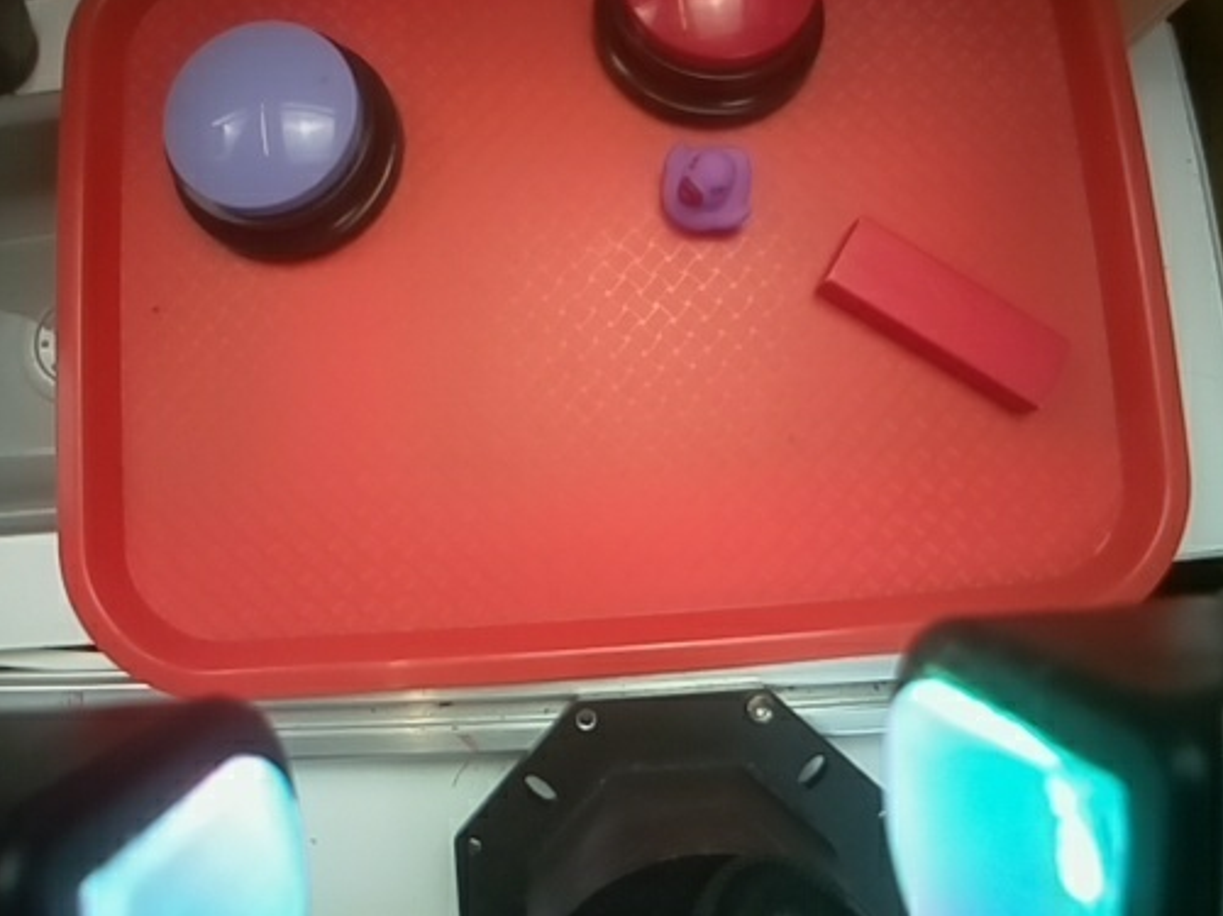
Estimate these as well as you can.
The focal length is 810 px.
How wide does the hand have to open to take the block?
A: 0.8 cm
B: 3.4 cm
C: 1.6 cm
D: 0.4 cm
Answer:
B
What's the real length of the block, longest dimension?
A: 2.0 cm
B: 9.6 cm
C: 20.8 cm
D: 4.4 cm
Answer:
B
what depth is the block at
A: 16.0 cm
B: 29.3 cm
Answer:
B
